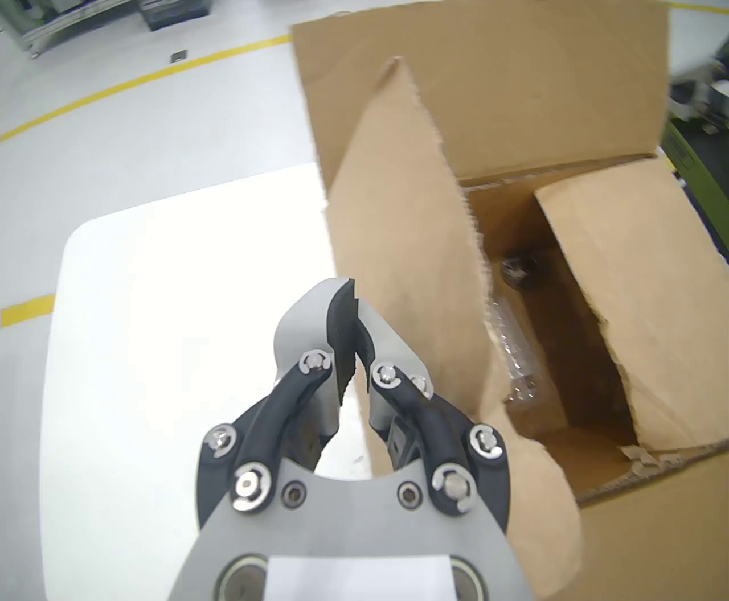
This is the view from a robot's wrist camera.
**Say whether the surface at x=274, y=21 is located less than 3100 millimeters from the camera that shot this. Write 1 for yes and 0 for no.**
1

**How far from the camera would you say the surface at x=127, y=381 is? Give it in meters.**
0.351 meters.

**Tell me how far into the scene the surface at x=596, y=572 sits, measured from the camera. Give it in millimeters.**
131 millimeters.

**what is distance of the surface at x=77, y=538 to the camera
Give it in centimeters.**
29.2 centimeters.

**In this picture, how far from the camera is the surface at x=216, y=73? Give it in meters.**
1.509 meters.

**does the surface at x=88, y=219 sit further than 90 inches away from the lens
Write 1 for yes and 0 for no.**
0

